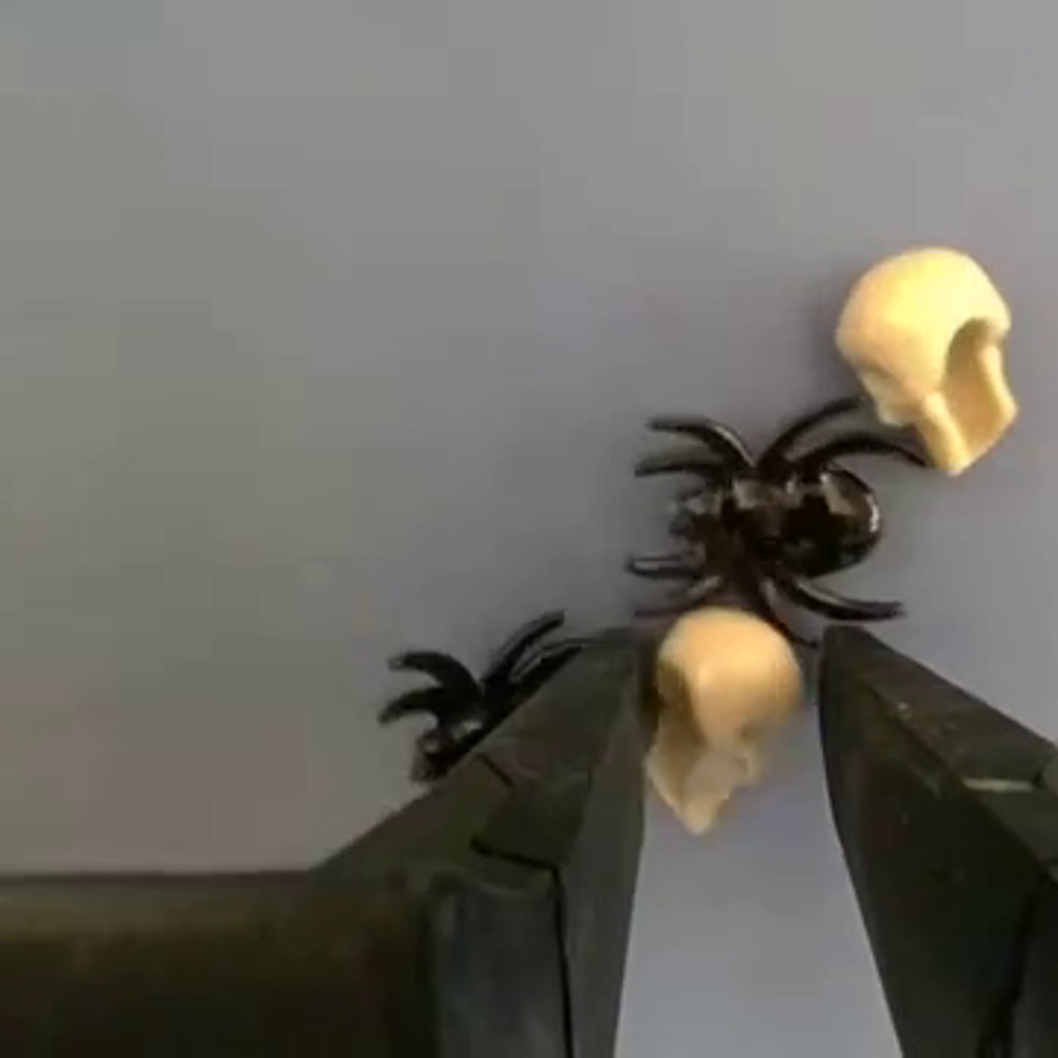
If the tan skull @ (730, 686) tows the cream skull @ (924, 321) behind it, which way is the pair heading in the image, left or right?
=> left
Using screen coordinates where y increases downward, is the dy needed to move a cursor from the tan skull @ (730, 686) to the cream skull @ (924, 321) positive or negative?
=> negative
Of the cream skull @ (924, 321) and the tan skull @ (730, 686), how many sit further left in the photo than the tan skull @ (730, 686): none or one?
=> none
